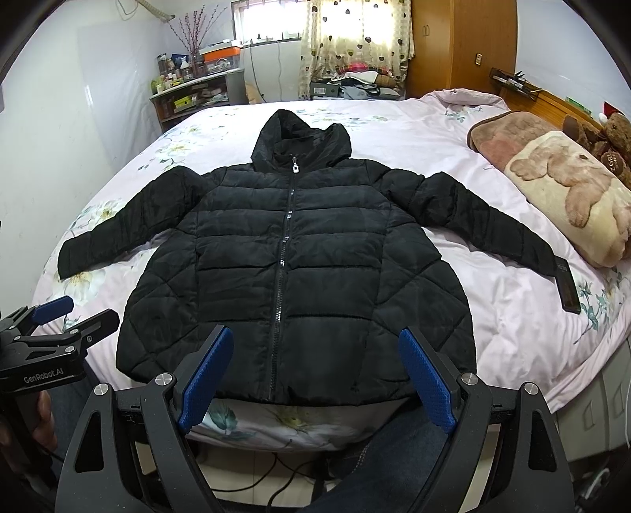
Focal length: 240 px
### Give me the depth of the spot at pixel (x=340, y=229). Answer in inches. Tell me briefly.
14.9 inches from the camera.

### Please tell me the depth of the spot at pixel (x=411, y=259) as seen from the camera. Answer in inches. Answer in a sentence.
Its depth is about 12.8 inches.

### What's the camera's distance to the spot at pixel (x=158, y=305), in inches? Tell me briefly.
Close to 11.2 inches.

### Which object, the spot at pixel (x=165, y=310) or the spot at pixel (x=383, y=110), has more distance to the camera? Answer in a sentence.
The spot at pixel (x=383, y=110) is further.

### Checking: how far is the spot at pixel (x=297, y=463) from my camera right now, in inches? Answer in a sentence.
It's about 18.1 inches away.

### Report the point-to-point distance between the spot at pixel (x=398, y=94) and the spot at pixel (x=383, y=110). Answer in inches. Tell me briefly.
~29.1 inches

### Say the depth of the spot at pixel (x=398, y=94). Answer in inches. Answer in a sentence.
It's roughly 54.4 inches from the lens.

